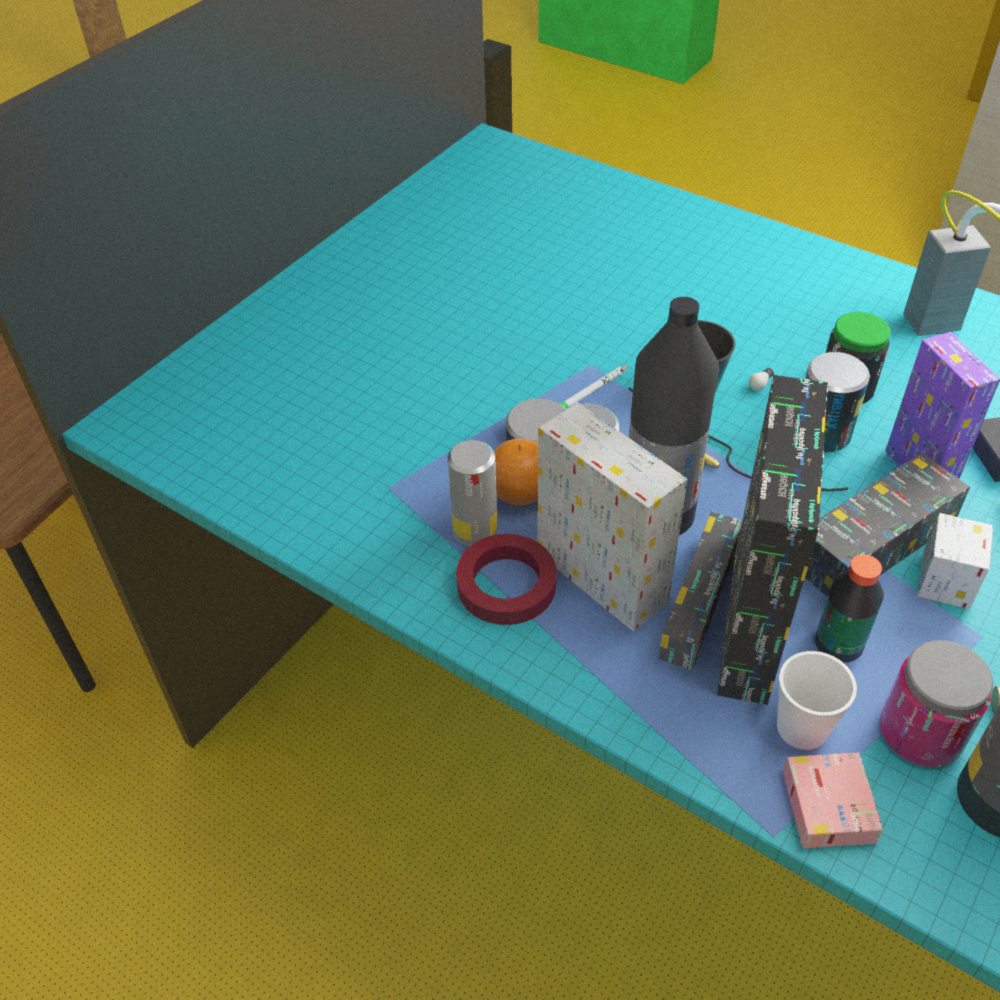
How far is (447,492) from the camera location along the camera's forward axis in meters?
1.372

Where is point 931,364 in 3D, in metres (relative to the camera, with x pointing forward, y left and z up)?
(1.268, -0.494, 0.155)

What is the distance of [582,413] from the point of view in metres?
1.163

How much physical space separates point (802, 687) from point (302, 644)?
1276mm

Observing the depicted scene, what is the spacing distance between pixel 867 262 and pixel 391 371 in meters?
0.745

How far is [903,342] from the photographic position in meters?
1.549

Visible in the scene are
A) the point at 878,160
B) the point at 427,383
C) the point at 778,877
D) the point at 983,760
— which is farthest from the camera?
the point at 878,160

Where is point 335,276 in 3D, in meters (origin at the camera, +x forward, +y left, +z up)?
(1.681, 0.250, 0.340)

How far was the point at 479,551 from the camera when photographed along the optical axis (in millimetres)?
1275

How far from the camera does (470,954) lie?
177.7 centimetres

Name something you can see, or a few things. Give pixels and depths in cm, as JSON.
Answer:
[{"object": "cup", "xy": [813, 692], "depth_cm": 113.2}]

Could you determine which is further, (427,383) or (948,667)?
(427,383)

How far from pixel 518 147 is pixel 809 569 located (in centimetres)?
101.4

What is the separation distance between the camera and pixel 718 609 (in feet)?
4.073

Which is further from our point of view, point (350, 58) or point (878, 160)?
point (878, 160)

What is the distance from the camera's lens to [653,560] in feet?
3.777

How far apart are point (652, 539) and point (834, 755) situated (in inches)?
10.81

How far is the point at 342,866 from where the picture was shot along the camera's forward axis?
6.171ft
